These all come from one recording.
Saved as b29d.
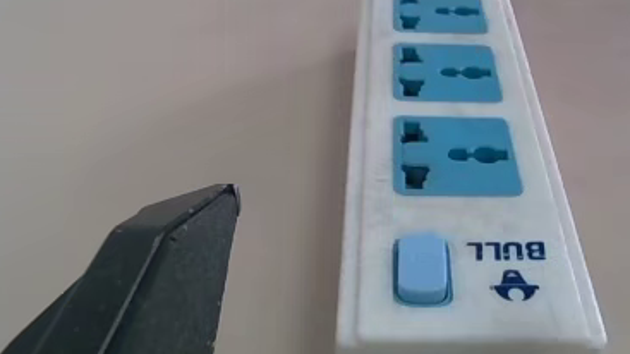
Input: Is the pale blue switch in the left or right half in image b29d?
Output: right
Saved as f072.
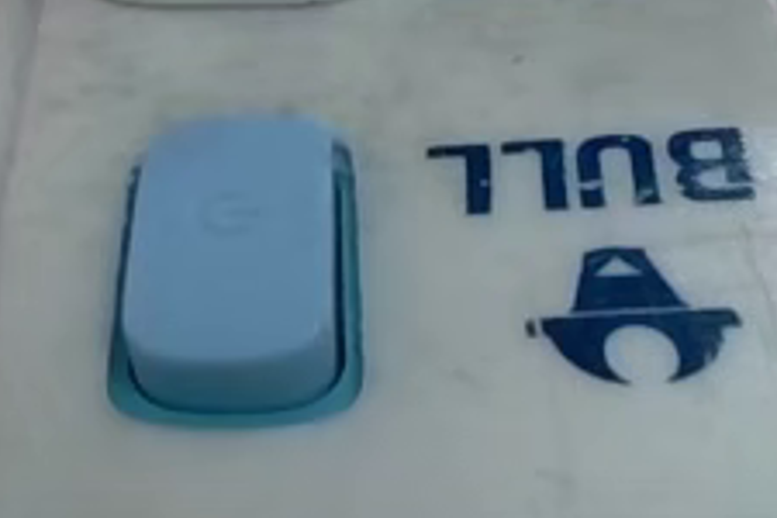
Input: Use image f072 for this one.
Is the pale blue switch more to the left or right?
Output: left
